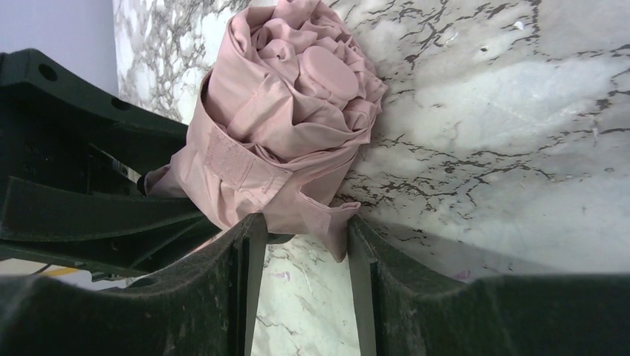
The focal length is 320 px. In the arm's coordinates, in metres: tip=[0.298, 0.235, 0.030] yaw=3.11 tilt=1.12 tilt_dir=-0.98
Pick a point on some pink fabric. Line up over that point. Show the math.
Pink fabric: pixel (287, 109)
Spot straight below the gripper: (305, 220)
Offset right in the image: about 0.034 m, ignoring height (the point only appears left of the landing spot because of the viewpoint)
Offset up in the image: about 0.043 m
Image right, in the arm's axes = (cos(yaw), sin(yaw)) = (cos(3.11), sin(3.11)) = (-1.000, 0.032)
Image up, in the arm's axes = (-sin(yaw), cos(yaw)) = (-0.032, -1.000)
Move = offset right * image right + offset up * image up = 0.034 * (-1.000, 0.032) + 0.043 * (-0.032, -1.000) = (-0.035, -0.042) m
New position = tip + move = (0.298, 0.235) + (-0.035, -0.042) = (0.263, 0.193) m
Distance to move = sqrt((-0.035)^2 + (-0.042)^2) = 0.055 m
Already lined up (within 0.02 m)? 0.055 >= 0.02, so no
